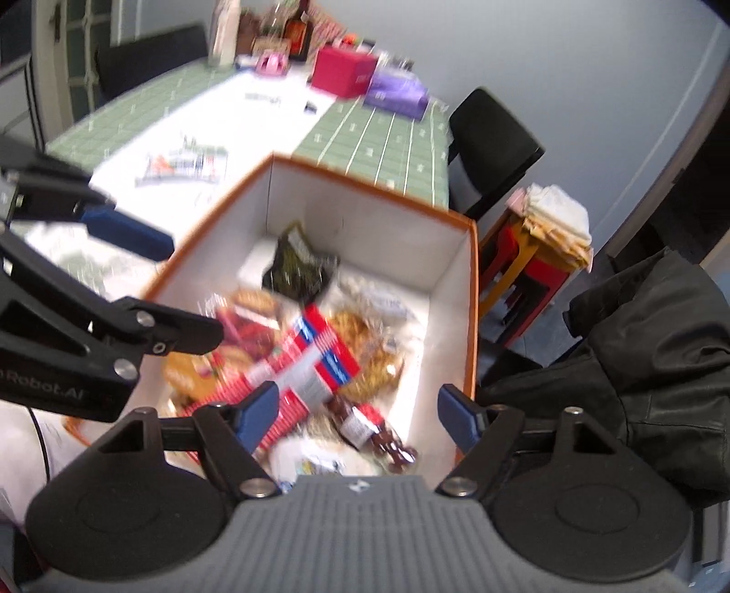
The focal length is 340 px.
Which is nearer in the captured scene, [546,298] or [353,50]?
[353,50]

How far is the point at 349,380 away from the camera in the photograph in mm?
258

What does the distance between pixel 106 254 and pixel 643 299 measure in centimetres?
78.5

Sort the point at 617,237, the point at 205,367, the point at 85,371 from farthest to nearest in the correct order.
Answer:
the point at 617,237
the point at 205,367
the point at 85,371

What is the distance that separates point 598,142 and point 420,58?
2.244 feet

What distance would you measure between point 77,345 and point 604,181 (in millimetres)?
1446

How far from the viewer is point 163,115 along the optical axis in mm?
524

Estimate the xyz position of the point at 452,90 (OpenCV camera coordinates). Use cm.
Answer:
(29.8, -69.8, 91.3)

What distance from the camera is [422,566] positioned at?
3.6 cm

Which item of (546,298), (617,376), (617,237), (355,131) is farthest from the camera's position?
(617,237)

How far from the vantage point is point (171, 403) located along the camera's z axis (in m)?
0.225

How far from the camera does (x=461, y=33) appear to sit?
75.4cm

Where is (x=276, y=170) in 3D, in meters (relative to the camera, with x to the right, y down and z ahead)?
(-0.082, -0.135, 0.314)

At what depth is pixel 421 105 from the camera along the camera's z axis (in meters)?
0.705

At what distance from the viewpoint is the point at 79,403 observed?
0.204 feet

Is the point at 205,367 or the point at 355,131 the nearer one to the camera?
the point at 205,367

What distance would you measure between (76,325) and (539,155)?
0.692 m

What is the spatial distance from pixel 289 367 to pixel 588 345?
1.702ft

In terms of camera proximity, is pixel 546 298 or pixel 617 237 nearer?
pixel 546 298

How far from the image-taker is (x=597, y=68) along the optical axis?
690 millimetres

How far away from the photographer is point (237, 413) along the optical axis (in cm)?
10.1

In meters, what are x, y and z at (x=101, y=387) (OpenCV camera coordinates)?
(-0.066, 0.020, 0.067)

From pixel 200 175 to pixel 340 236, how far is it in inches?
9.62
